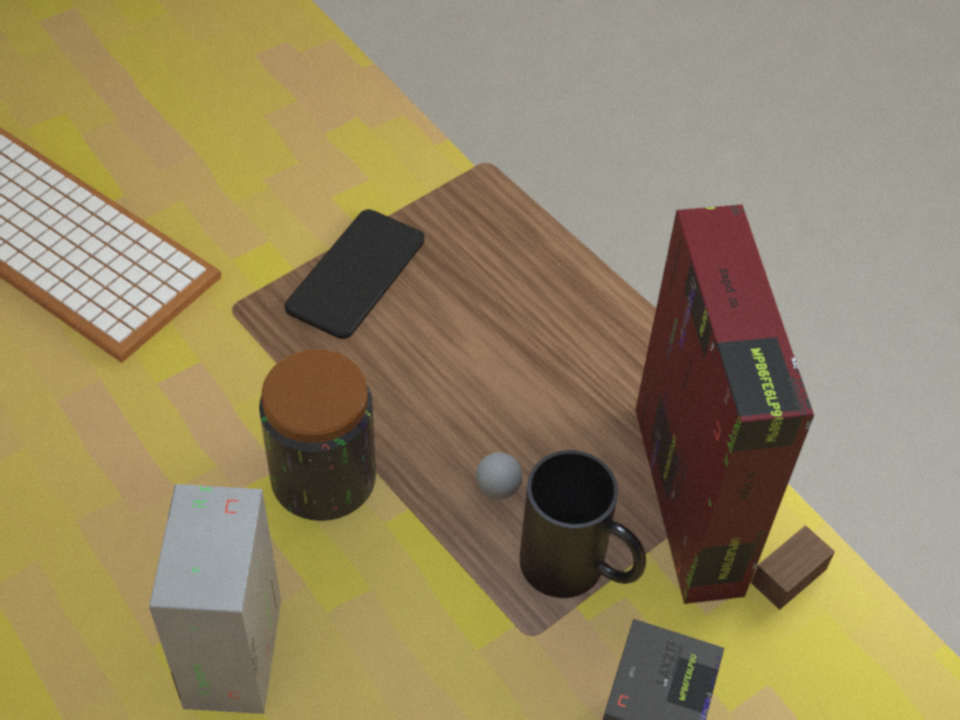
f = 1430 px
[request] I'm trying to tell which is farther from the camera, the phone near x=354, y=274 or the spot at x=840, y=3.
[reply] The spot at x=840, y=3
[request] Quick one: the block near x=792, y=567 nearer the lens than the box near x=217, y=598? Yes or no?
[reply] No
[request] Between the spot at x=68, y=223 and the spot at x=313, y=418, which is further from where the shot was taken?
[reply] The spot at x=68, y=223
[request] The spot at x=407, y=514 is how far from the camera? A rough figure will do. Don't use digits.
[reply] One hundred twenty centimetres
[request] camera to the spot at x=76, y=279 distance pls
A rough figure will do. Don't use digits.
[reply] One hundred thirty-three centimetres
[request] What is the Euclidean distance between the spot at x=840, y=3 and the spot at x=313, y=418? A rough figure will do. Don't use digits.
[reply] One hundred eighty centimetres
